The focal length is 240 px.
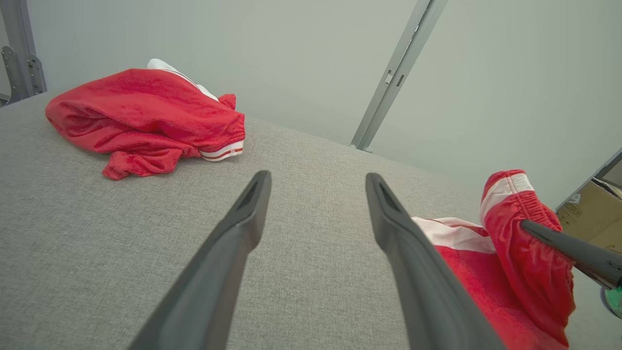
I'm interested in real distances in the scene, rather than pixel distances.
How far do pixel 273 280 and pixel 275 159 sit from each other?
0.173 meters

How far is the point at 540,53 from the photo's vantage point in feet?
2.089

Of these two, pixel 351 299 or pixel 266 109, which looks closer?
pixel 351 299

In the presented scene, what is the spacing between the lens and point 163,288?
0.167 meters

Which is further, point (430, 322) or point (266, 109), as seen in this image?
point (266, 109)

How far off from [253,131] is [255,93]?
1.091 feet

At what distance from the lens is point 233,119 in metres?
0.281

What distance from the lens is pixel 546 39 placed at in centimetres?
61.6

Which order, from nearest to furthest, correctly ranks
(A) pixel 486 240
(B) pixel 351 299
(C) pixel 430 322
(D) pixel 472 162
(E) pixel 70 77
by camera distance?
(C) pixel 430 322 < (B) pixel 351 299 < (A) pixel 486 240 < (E) pixel 70 77 < (D) pixel 472 162

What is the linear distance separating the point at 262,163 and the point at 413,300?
0.894ft

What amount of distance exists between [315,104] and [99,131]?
0.544 m

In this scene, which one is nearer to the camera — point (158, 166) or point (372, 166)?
point (158, 166)

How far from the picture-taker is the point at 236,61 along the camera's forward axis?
628 mm

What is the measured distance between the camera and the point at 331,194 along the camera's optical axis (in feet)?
1.009

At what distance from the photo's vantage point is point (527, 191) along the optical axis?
0.235 m

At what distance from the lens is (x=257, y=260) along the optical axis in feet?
0.674

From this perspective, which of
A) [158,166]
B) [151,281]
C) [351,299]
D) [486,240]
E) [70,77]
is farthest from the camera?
[70,77]

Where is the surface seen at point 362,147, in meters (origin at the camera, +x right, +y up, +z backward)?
(0.177, 0.068, -0.792)

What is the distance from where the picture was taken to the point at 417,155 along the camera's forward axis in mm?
819

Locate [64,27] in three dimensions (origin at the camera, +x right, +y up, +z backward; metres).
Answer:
(-0.620, 0.355, -0.558)

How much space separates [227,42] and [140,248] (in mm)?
574

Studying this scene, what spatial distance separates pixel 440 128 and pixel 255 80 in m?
0.594

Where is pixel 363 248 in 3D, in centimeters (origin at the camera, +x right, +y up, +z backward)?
(5.8, -8.6, -25.3)
